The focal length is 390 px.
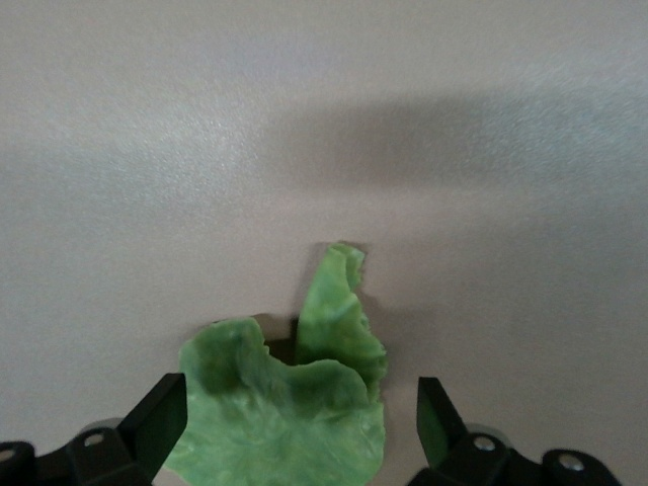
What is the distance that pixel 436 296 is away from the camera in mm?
164

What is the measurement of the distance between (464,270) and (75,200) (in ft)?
0.53

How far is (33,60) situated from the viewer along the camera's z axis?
5.81 inches

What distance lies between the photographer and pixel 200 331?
171 millimetres

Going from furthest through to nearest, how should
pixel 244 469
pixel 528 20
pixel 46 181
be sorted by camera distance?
1. pixel 244 469
2. pixel 46 181
3. pixel 528 20

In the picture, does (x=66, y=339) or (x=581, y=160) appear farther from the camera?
(x=66, y=339)

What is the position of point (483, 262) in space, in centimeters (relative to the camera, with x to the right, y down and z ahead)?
(6.4, 0.6, 16.0)

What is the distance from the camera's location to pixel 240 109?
0.490 feet

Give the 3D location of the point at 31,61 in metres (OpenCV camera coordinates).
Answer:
(-0.112, -0.071, 0.148)

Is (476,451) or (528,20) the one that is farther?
(528,20)

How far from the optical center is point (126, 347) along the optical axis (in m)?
0.18

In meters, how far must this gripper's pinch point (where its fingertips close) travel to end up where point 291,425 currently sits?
0.02

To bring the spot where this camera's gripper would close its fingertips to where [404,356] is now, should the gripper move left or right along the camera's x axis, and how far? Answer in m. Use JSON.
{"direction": "right", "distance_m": 0.044}

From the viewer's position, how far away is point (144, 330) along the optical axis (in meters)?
0.17

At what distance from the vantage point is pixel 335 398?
162 mm

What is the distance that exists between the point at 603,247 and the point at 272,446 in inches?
6.56

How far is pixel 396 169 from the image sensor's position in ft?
0.50

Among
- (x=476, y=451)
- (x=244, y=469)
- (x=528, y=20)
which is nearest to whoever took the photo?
(x=476, y=451)

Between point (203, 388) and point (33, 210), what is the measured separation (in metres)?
0.10

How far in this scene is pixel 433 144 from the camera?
0.491ft

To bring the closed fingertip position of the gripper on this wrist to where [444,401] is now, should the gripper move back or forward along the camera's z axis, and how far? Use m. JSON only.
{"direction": "back", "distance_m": 0.034}

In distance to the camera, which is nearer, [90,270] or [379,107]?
[379,107]

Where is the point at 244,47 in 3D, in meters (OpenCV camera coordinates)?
(-0.031, -0.074, 0.144)

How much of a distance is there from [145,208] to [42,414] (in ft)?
0.38

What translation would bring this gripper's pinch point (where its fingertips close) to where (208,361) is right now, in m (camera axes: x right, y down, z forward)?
(-0.041, -0.013, 0.005)

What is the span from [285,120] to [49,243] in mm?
113

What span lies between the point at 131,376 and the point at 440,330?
0.464ft
